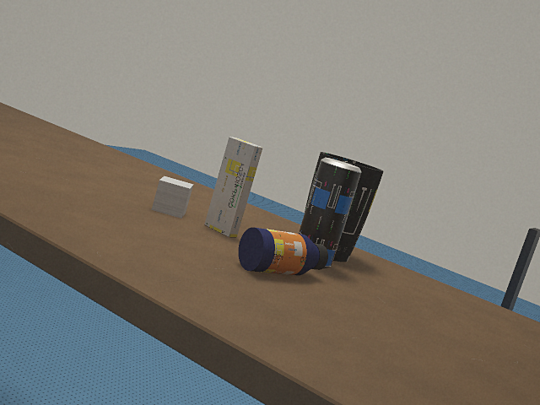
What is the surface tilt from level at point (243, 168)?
About 89 deg.

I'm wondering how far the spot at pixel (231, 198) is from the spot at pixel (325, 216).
About 5 inches.

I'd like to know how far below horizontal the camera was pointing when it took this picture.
About 9 deg.

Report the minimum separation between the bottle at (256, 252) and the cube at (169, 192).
About 6 inches.

